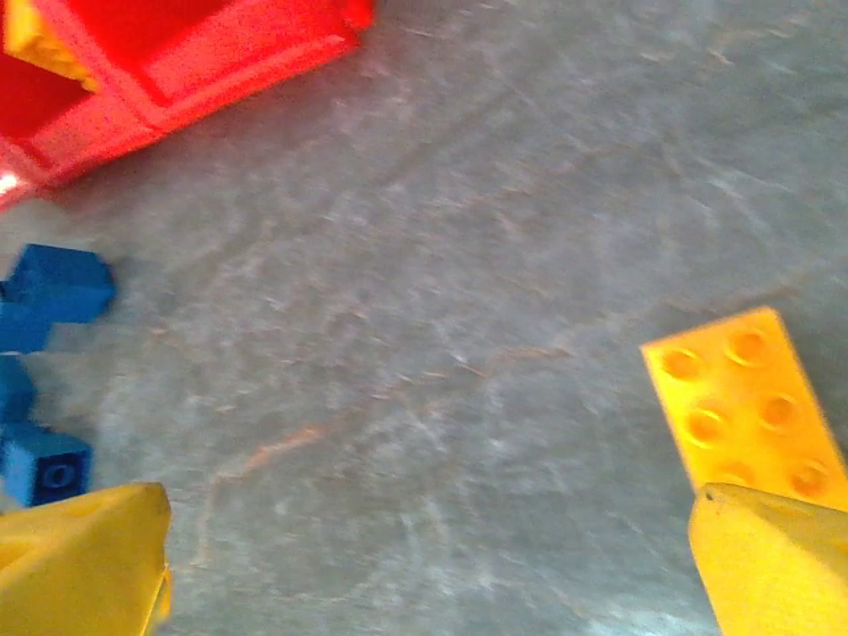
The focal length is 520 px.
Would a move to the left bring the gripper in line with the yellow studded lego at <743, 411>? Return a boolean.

false

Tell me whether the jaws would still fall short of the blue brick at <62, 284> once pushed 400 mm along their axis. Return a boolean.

false

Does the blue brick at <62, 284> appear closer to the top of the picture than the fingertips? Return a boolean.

true

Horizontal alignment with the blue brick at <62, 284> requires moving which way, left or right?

left

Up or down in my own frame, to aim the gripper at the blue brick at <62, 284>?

down

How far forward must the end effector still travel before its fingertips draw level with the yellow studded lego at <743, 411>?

approx. 1.3 in

